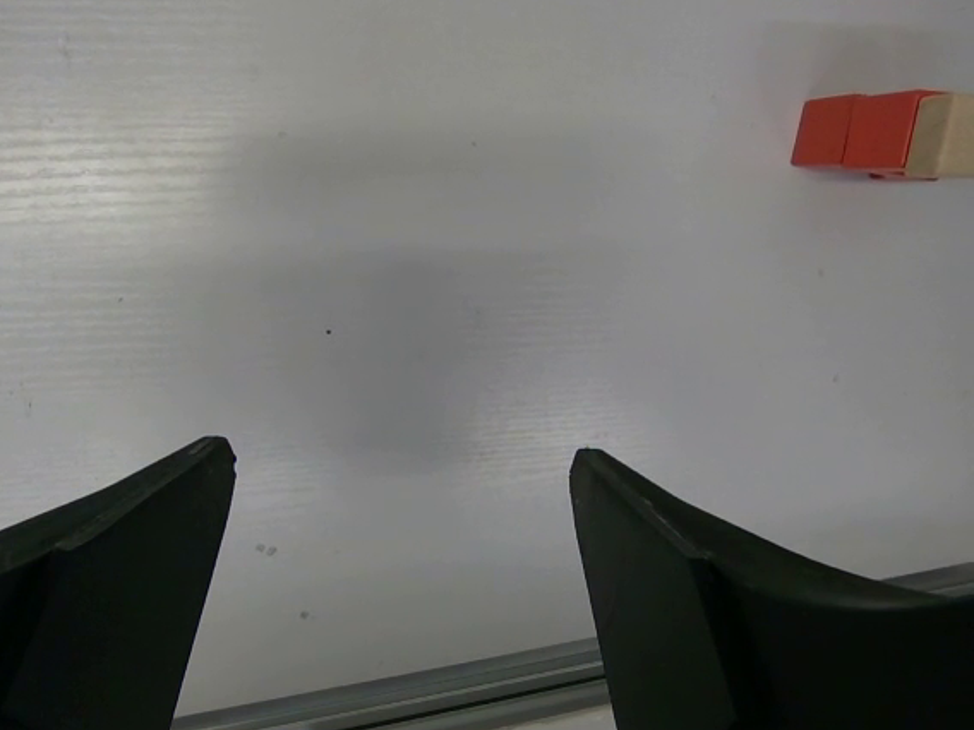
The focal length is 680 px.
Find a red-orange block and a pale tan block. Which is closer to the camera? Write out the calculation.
Red-orange block: at (827, 117), depth ≈ 30.3 cm
Pale tan block: at (942, 148), depth ≈ 25.4 cm
Depths: 25.4 < 30.3
Answer: pale tan block
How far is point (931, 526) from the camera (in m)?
0.414
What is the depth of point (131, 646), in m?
0.101
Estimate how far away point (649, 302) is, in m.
0.320
